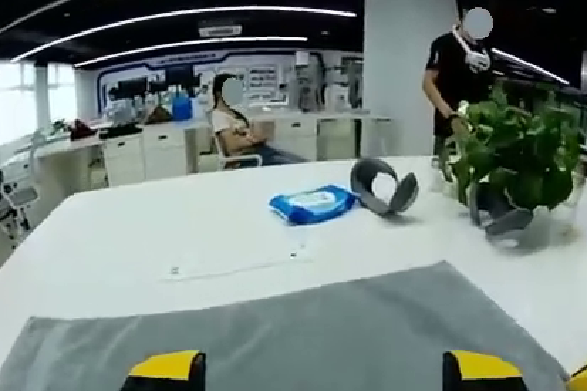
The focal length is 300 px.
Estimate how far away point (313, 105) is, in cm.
341.1
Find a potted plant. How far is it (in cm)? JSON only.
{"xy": [512, 169], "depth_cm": 58.2}
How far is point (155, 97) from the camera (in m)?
4.611
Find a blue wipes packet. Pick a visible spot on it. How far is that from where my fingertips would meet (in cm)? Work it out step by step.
Where the fingertips would meet: at (329, 333), depth: about 12.4 cm
Blue wipes packet: at (320, 205), depth: about 65.3 cm
Forward = object depth - fingertip depth = 65.3 - 12.4 = 52.9 cm
Right of the fingertips: about -3.0 cm
Down from the fingertips: about -7.6 cm
Distance = sqrt(forward^2 + right^2 + down^2) = sqrt(52.9^2 + (-3.0)^2 + (-7.6)^2) = 53.5 cm
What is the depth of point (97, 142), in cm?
201.0
